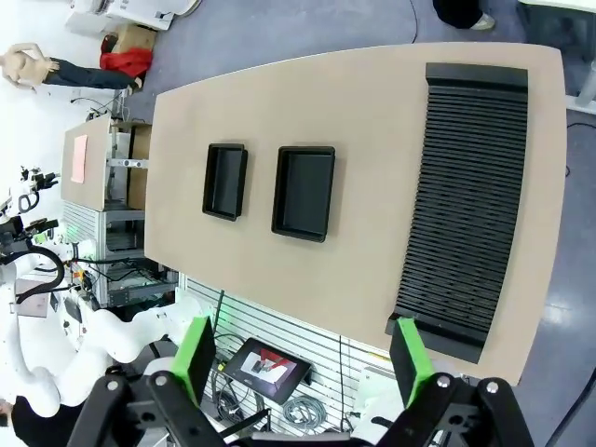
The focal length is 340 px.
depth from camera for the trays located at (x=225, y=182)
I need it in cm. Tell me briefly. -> Approximately 86.1 cm.
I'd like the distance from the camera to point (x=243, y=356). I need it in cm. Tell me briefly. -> Around 97.3 cm.
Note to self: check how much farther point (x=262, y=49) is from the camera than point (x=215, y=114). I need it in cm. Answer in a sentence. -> It's 102.0 cm deeper.
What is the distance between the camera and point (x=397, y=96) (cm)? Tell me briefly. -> 57.4 cm.
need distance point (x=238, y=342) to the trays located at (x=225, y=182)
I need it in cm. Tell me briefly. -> roughly 54.4 cm
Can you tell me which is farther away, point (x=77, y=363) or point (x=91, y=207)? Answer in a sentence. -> It's point (x=91, y=207).
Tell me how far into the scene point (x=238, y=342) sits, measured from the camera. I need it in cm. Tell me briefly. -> Approximately 107.0 cm.
